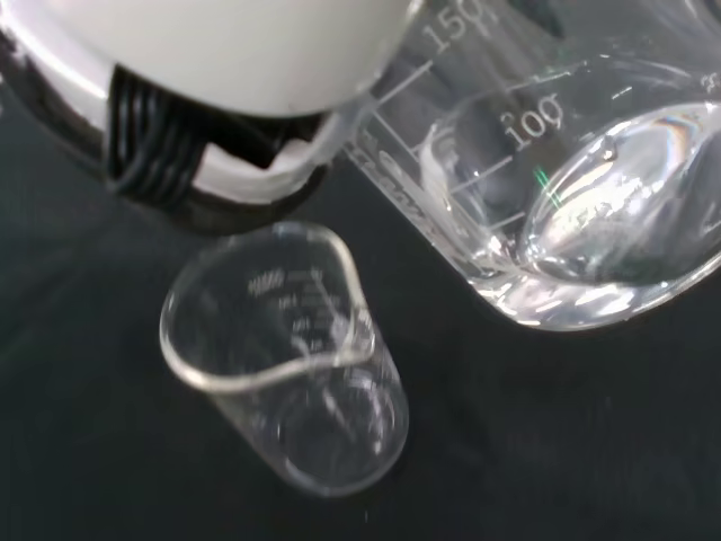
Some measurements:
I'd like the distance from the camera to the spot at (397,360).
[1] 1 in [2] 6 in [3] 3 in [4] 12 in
[4] 12 in
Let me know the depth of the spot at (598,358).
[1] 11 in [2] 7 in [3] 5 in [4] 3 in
[1] 11 in
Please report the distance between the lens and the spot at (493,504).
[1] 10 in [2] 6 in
[1] 10 in
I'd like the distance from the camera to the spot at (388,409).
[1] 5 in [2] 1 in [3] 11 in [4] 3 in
[3] 11 in
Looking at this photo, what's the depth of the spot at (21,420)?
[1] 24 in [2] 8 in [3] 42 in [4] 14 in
[4] 14 in
